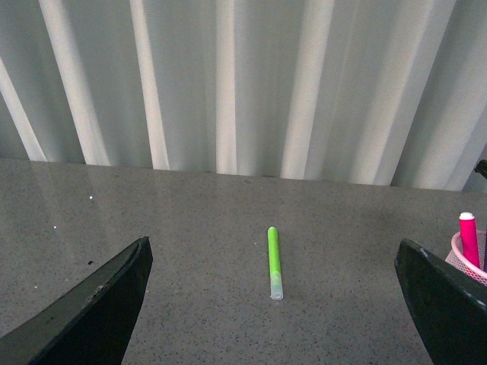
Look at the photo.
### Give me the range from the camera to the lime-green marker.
Around 44.1 centimeters.

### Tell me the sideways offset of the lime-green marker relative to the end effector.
It comes to 3.8 centimeters to the right.

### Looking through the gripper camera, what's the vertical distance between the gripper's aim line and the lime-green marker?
24.7 centimeters down.

